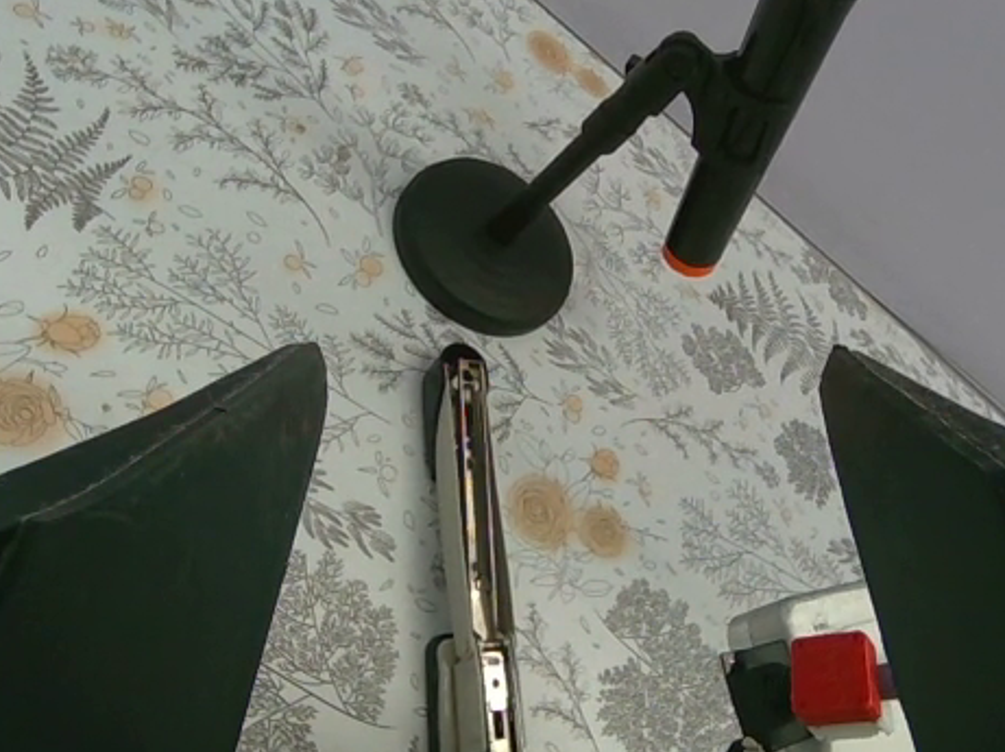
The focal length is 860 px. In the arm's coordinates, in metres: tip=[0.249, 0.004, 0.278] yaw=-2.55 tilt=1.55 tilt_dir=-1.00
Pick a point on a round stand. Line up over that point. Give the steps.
Round stand: at (500, 290)
Where the gripper would land: (162, 663)
Gap right in the image ≈ 0.117 m
Gap up in the image ≈ 0.210 m
Image right, in the arm's axes = (cos(yaw), sin(yaw)) = (cos(-2.55), sin(-2.55)) = (-0.830, -0.558)
Image up, in the arm's axes = (-sin(yaw), cos(yaw)) = (0.558, -0.830)
Move = gap right · image right + gap up · image up = 0.117 · (-0.830, -0.558) + 0.210 · (0.558, -0.830) = (0.020, -0.240) m
Goal = tip + move = (0.249, 0.004) + (0.020, -0.240) = (0.269, -0.236) m
Distance to move = √(0.020² + (-0.240)²) = 0.241 m
Lined up before moving (within 0.02 m)? 0.241 ≥ 0.02, so no
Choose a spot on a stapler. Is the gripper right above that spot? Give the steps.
Stapler: at (471, 663)
Where the gripper would land: (162, 663)
Gap right in the image ≈ 0.115 m
Gap up in the image ≈ 0.012 m
Image right, in the arm's axes = (cos(yaw), sin(yaw)) = (cos(-2.55), sin(-2.55)) = (-0.830, -0.558)
Image up, in the arm's axes = (-sin(yaw), cos(yaw)) = (0.558, -0.830)
Move = gap right · image right + gap up · image up = 0.115 · (-0.830, -0.558) + 0.012 · (0.558, -0.830) = (-0.089, -0.074) m
Goal = tip + move = (0.249, 0.004) + (-0.089, -0.074) = (0.160, -0.070) m
Distance to move = √((-0.089)² + (-0.074)²) = 0.116 m
Lined up (within 0.02 m)? 0.116 ≥ 0.02, so no
